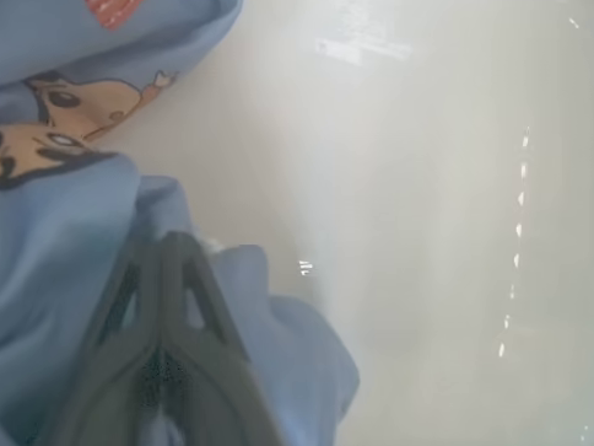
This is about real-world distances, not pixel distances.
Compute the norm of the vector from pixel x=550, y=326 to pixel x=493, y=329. 1.4 cm
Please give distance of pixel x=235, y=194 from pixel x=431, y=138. 5.6 cm
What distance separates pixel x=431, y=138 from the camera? 17.2 cm
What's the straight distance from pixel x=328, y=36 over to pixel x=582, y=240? 8.4 cm
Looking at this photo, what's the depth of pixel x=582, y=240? 17.0 cm
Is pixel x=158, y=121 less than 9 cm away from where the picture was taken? no
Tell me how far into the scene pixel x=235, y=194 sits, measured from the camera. 16.8 cm
